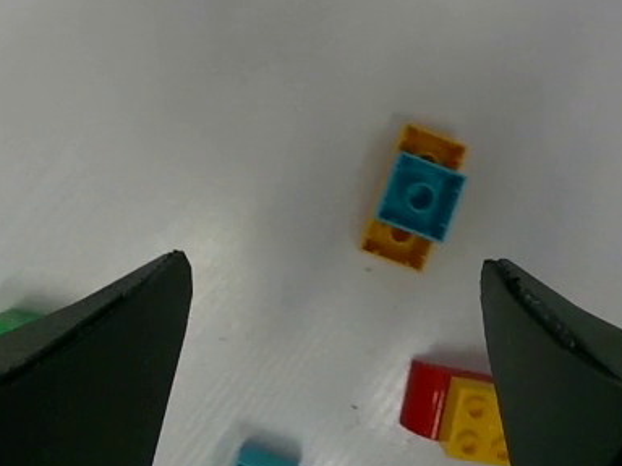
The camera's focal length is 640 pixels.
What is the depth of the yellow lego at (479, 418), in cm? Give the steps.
Actual size ≈ 3.3 cm
Endpoints: (472, 459), (486, 383)
Size in pixels = √((486 − 472)² + (459 − 383)²) = 77 px
Distance from the camera = focal length × actual size ÷ size in pixels = 640 × 3.3 ÷ 77 = 27.4 cm
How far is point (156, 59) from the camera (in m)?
0.305
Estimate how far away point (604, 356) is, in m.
0.088
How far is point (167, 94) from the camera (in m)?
0.305
